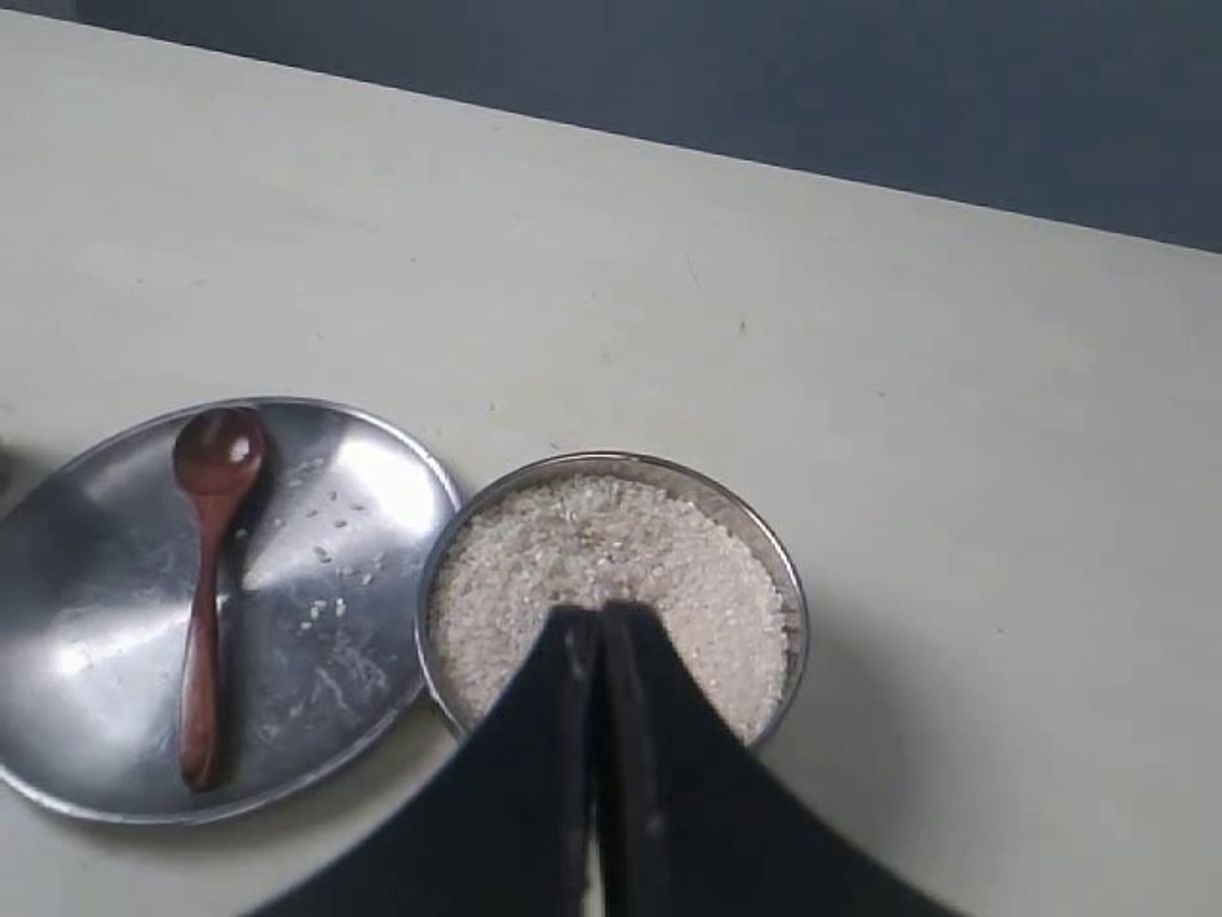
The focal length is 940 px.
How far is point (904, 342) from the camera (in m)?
0.54
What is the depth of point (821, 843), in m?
0.07
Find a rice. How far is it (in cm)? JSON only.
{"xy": [579, 539], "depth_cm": 36.9}
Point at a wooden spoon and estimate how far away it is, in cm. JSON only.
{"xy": [218, 447], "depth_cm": 43.6}
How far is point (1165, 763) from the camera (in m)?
0.37
